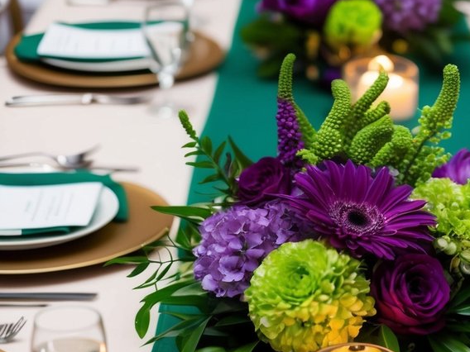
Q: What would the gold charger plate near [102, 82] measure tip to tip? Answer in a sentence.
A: In real life, the gold charger plate near [102, 82] is about 0.3 meters long.
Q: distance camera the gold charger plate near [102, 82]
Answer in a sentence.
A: As far as I can tell, the gold charger plate near [102, 82] is 2.9 meters from the camera.
